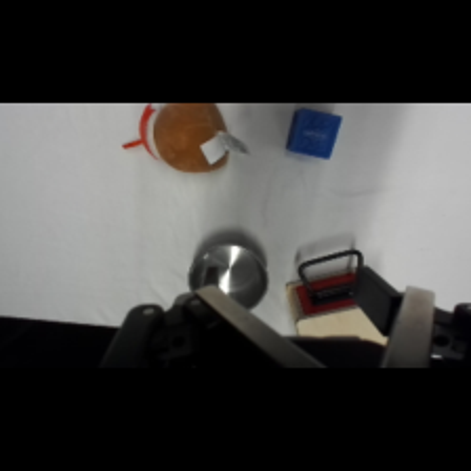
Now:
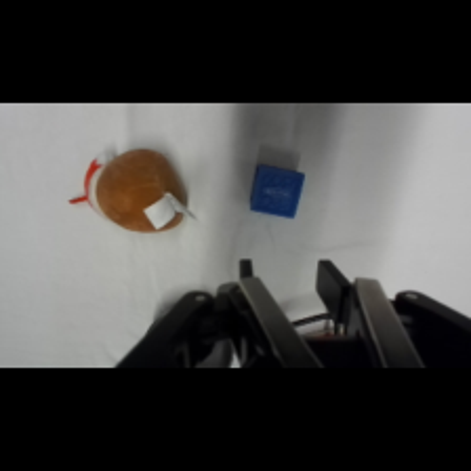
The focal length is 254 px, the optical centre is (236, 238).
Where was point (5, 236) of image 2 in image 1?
[64, 178]
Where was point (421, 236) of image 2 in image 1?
[441, 182]
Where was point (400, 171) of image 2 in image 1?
[427, 118]
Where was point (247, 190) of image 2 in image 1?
[283, 136]
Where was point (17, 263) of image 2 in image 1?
[75, 204]
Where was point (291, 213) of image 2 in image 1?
[327, 154]
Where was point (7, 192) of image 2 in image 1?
[66, 136]
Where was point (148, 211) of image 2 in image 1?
[203, 147]
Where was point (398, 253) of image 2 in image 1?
[418, 198]
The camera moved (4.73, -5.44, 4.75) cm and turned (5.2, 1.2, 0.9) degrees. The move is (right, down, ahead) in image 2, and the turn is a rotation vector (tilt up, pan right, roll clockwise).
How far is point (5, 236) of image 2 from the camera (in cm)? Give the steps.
In image 1: (64, 178)
Lens distortion: small
Corrected for the turn = (64, 178) rotated by (-5.2, -1.2, -0.9) degrees = (58, 204)
Disparity in x = 58 − 5 = 53 px
Pixels from centre = 58 − 236 = -178 px
Depth = (focal length × move right − pixels from centre × move ahead) ÷ disparity = (254 × 4.73 − (-178) × 4.75) ÷ 53 = (1201.42 − (-845.5)) ÷ 53 = 2046.92 ÷ 53 = 38.6 cm
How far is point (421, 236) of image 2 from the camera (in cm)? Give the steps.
In image 1: (441, 182)
Lens distortion: small
Corrected for the turn = (441, 182) rotated by (-5.2, -1.2, -0.9) degrees = (429, 203)
Disparity in y = 203 − 236 = -33 px
Pixels from centre = 203 − 238 = -35 px
Depth = (focal length × move down − pixels from centre × move ahead) ÷ disparity = (254 × (-5.44) − (-35) × 4.75) ÷ (-33) = (-1381.76 − (-166.25)) ÷ (-33) = -1215.51 ÷ (-33) = 36.8 cm
